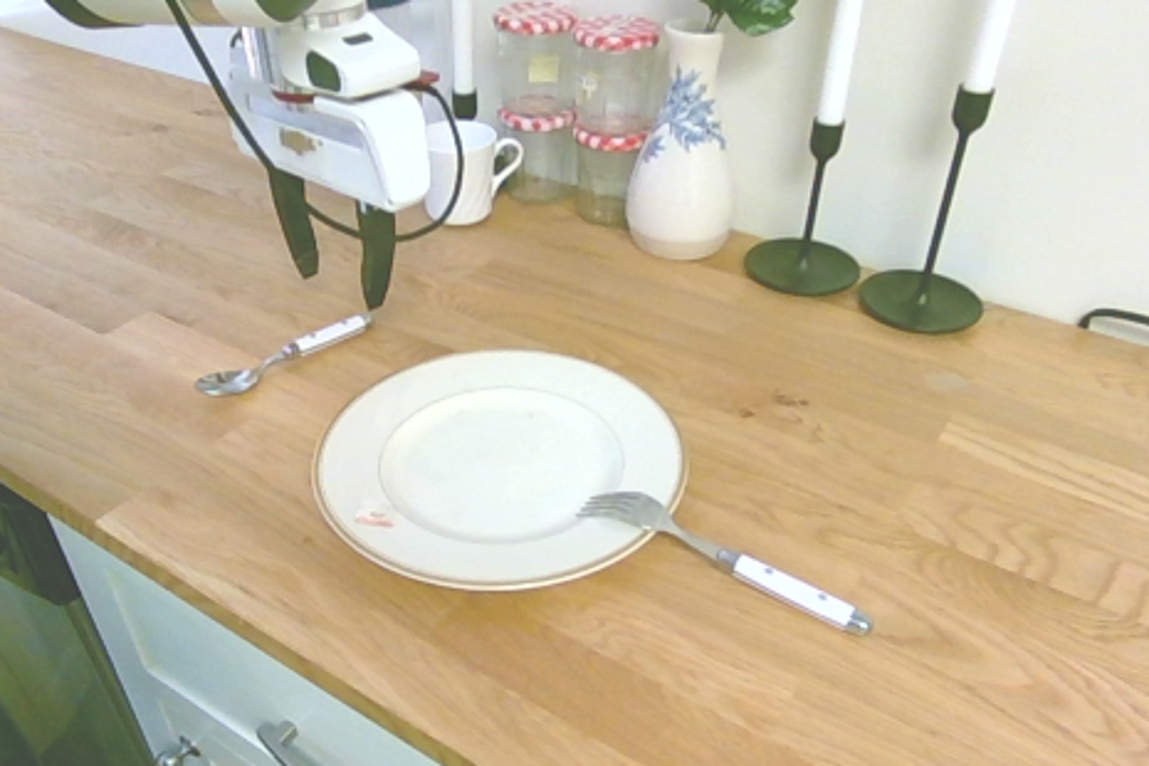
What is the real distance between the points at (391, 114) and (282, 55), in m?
0.081
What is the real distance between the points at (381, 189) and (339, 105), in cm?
6.0
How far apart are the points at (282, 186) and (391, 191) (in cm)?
15.0
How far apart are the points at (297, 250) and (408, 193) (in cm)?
16.4
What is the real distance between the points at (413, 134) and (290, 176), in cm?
15.0
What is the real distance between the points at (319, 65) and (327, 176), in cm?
9.3
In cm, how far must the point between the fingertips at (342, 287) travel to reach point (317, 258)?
4.2
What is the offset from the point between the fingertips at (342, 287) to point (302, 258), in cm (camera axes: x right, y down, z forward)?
-3.4, -2.6, 0.8
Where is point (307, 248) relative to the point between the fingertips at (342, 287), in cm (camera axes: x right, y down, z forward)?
-3.0, -3.4, 0.7
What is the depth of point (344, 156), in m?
0.685
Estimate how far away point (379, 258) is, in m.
0.741
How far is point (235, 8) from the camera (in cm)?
55.6
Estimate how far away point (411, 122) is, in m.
0.661
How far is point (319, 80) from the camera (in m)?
0.641
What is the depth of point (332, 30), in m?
0.647
